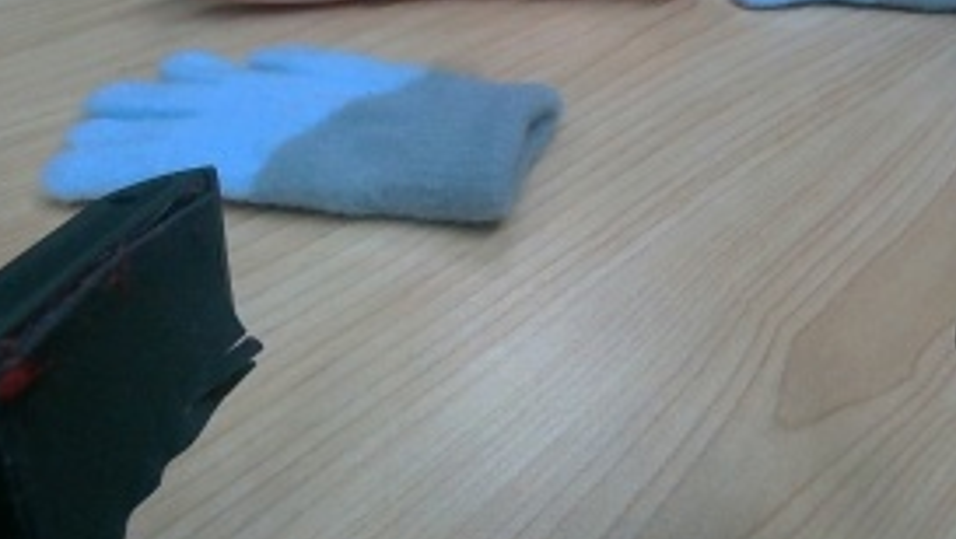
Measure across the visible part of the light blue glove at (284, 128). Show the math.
True size: about 13.5 cm
Edges: (85, 118), (546, 143)
Size in pixels = sqrt((546 - 85)^2 + (143 - 118)^2) = 462 px
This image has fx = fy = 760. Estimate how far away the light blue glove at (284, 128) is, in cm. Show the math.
Distance from the camera = focal length * true size / size in pixels = 760 * 13.5 / 462 = 22.2 cm
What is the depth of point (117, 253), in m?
0.068
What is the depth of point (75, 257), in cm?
6.6
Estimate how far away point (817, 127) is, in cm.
23.4
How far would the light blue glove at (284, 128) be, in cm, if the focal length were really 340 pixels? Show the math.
Distance from the camera = focal length * true size / size in pixels = 340 * 13.5 / 462 = 9.9 cm
